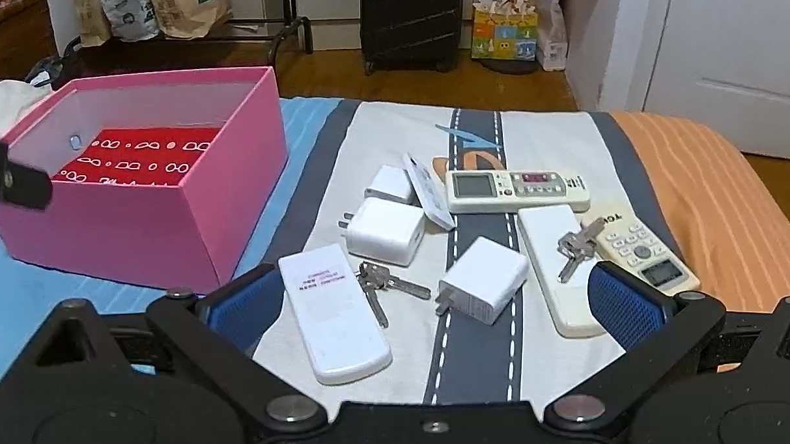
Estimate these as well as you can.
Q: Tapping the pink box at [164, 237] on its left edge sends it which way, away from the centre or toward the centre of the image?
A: Toward the centre
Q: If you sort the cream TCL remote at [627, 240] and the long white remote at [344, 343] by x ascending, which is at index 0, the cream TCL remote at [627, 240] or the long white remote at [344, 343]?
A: The long white remote
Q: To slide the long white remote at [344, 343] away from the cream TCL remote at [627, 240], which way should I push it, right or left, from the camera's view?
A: Left
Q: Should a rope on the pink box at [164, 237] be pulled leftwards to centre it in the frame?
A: No
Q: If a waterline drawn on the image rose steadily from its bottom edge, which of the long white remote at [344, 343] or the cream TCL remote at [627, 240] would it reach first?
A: The long white remote
